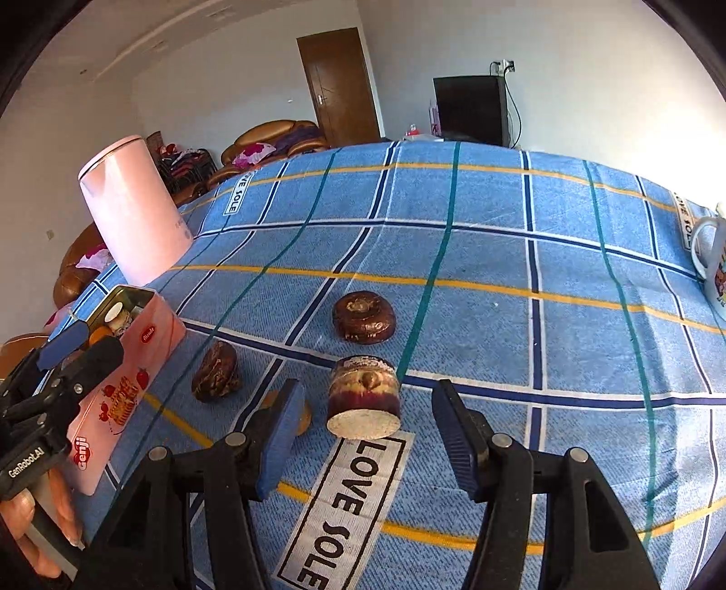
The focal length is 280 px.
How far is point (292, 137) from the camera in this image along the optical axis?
9.290 ft

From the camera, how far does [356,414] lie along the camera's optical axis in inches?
4.32

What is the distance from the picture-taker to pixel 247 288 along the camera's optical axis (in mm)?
238

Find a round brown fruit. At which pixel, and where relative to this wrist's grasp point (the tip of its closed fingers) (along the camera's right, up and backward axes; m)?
[363, 315], offset (-0.003, 0.035, -0.031)

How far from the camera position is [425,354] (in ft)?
0.52

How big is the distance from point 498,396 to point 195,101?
4643 mm

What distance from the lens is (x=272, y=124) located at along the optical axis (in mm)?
2920

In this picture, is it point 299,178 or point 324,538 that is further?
point 299,178

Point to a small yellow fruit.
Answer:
(304, 420)

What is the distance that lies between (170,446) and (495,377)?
207mm

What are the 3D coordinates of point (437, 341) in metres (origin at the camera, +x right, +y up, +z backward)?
(0.042, -0.017, -0.162)

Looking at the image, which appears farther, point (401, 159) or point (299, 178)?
point (299, 178)

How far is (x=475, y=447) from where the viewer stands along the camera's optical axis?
0.07 m

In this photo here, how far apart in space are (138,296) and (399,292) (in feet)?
0.89

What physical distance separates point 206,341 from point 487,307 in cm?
21.3

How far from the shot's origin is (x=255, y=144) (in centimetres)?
282.8

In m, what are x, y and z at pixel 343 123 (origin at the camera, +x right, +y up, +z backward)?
(-0.334, 2.811, -3.457)

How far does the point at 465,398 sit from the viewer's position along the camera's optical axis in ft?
0.43

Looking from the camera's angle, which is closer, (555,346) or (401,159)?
(555,346)
